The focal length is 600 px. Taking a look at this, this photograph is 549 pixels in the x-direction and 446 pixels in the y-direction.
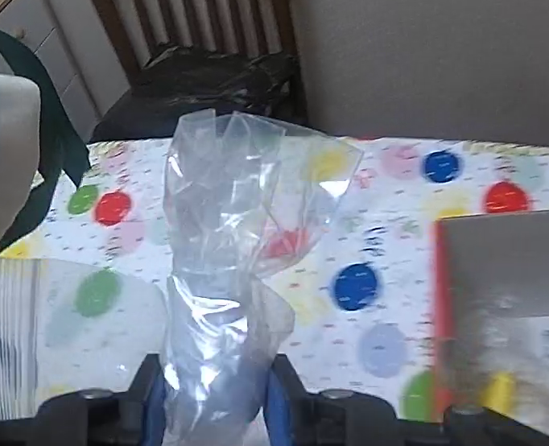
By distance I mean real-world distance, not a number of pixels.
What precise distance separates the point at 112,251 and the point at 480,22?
3.006ft

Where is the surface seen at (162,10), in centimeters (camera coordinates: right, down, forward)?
(-22.6, -44.1, 117.1)

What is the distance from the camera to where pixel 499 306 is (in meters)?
0.39

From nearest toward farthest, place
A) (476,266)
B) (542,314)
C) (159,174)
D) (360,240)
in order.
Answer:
(476,266), (542,314), (360,240), (159,174)

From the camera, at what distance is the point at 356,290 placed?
44.5cm

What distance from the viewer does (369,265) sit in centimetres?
45.9

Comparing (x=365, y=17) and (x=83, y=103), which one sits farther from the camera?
(x=83, y=103)

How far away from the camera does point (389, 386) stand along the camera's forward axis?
1.265ft

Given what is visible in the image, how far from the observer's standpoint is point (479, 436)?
3.54 inches

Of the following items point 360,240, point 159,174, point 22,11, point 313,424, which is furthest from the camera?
point 22,11

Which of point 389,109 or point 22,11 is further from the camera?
point 389,109

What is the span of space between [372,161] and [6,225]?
1.265 ft

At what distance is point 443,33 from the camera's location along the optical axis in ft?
3.73

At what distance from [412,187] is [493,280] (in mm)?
152

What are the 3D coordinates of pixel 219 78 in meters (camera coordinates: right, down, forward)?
(-0.101, -0.271, 1.102)

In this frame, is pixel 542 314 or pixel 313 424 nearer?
pixel 313 424

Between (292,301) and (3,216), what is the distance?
0.28 metres

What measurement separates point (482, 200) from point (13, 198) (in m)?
0.39

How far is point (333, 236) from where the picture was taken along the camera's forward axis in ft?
1.59

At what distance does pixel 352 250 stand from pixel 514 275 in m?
0.14

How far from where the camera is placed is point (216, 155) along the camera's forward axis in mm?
141

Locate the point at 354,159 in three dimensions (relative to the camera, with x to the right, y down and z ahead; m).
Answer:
(0.072, -0.056, 0.532)

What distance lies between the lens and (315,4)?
3.732ft
